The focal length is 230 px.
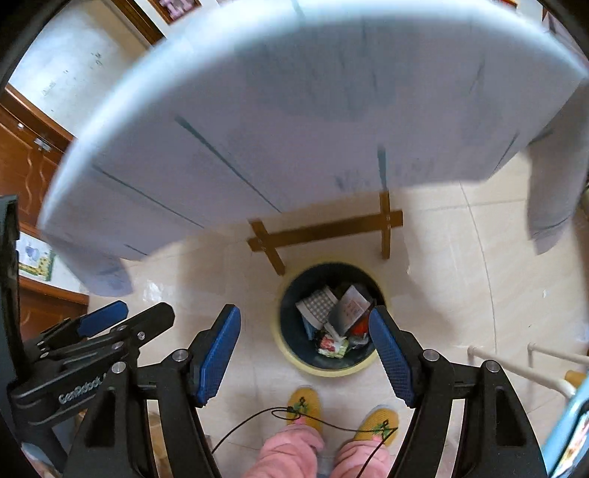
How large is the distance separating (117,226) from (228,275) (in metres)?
0.656

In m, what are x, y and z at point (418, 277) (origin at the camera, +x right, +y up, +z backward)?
(0.371, -0.110, -0.611)

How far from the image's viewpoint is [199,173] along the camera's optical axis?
158mm

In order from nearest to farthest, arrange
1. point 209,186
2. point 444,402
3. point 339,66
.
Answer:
point 444,402 → point 339,66 → point 209,186

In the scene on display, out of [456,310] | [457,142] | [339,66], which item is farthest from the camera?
[456,310]

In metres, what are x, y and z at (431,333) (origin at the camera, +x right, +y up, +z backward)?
(0.399, -0.271, -0.541)

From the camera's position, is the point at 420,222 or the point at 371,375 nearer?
the point at 371,375

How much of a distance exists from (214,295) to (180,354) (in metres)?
0.835

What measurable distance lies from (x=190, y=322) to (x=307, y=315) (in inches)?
21.87

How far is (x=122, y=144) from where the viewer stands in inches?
4.72

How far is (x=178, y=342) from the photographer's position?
0.829 meters

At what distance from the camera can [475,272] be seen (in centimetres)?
54.5

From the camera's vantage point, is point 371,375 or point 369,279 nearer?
point 369,279

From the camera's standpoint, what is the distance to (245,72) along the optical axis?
0.304 feet

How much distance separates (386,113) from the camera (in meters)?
0.112

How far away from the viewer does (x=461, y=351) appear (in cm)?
48.6

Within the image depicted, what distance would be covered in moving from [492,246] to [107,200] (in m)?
0.910

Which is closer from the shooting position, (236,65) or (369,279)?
(236,65)

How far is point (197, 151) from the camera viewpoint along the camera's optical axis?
0.137 m

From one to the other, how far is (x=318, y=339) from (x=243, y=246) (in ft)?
1.506

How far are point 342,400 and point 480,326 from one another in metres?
0.487

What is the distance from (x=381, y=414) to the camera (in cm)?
47.3

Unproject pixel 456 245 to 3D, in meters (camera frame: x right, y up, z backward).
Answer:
(0.510, -0.013, -0.595)
